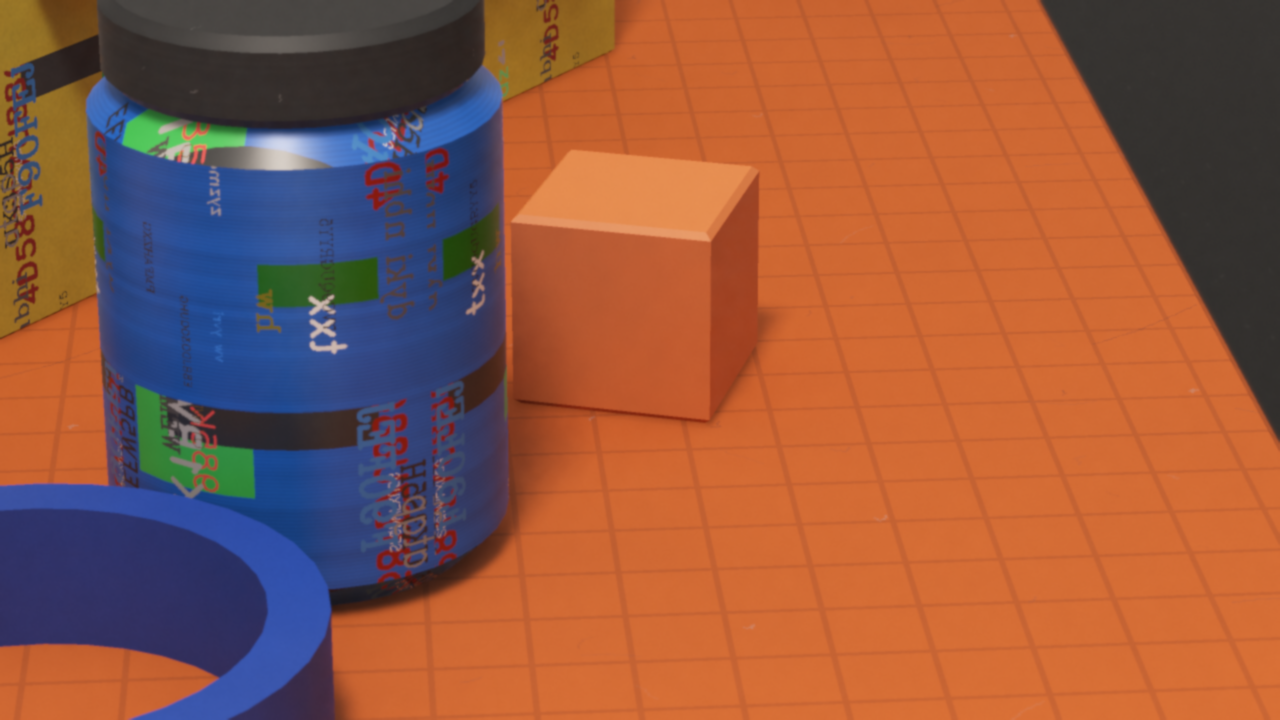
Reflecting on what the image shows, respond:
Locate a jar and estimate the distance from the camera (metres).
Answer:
(306, 272), 0.617 metres

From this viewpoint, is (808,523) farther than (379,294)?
Yes

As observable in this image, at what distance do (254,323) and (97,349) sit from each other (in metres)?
0.131

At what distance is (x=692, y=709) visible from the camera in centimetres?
61.4

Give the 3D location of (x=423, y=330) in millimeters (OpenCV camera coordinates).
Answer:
(-34, -5, 629)

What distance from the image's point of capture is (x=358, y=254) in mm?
618

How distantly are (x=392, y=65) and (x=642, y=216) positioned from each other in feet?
0.340

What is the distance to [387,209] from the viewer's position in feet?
2.025

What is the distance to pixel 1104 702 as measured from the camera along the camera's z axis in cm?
61.6

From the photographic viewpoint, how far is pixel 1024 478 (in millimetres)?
692

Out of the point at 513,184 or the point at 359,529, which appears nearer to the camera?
the point at 359,529

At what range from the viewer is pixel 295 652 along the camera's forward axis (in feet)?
1.902

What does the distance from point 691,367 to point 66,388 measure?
0.116m

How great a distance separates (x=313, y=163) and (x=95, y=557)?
2.88 inches

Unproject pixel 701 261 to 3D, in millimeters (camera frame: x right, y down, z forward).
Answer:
(11, -17, 700)

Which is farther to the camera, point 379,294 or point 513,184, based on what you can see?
point 513,184

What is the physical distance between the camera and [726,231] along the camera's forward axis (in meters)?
0.710

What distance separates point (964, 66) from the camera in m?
0.894
